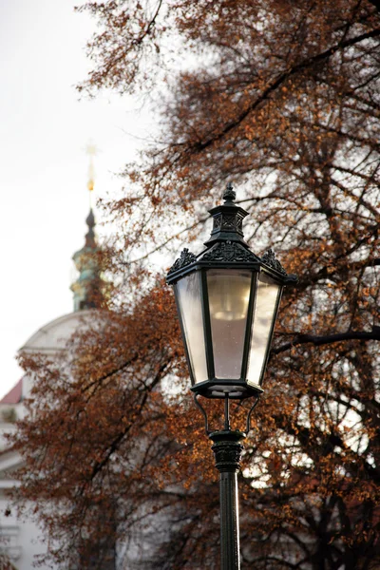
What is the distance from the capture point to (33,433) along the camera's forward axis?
2635 centimetres

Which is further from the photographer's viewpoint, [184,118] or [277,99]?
[184,118]

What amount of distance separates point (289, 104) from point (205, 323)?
12949 millimetres

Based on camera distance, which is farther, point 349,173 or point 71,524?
point 71,524

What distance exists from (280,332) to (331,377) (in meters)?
1.46

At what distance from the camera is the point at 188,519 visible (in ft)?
108

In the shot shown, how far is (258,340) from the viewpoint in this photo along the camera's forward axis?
25.6 ft

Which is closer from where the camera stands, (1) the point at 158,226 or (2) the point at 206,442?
(2) the point at 206,442

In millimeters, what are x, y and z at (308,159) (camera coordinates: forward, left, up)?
(21892, -1619, 1723)

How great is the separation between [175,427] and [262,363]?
11.1 m

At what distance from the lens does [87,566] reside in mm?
30332

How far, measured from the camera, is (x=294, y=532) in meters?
31.2

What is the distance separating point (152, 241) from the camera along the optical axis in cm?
2103

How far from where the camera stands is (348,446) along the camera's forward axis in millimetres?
19570

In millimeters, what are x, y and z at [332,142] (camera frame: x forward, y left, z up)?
(21791, -1949, 1936)

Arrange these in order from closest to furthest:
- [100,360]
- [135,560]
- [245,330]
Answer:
1. [245,330]
2. [100,360]
3. [135,560]

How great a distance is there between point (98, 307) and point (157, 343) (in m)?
6.14

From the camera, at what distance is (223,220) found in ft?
27.5

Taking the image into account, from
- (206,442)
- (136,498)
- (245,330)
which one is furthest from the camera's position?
(136,498)

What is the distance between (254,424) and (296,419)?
838mm

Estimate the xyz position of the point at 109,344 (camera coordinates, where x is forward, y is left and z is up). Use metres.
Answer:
(25.05, 1.26, -0.93)

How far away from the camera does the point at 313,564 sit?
28910mm

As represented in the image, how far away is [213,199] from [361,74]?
112 inches
